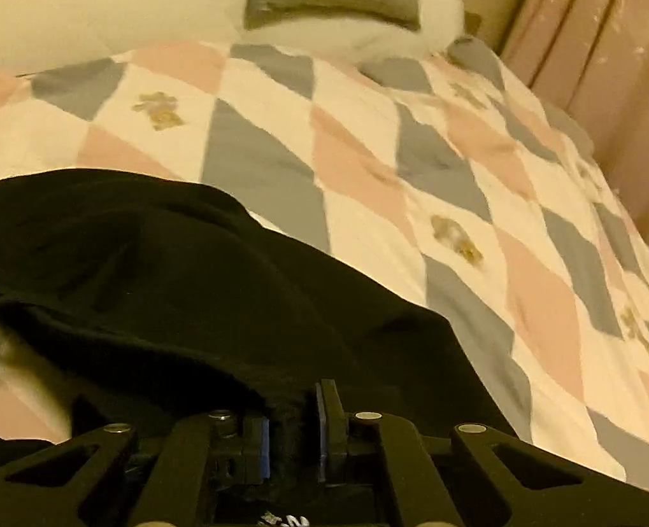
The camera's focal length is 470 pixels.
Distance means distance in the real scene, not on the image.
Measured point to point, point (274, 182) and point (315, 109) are 17 cm apart.
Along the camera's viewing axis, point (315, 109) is 54 cm out.
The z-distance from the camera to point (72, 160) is 35 cm.
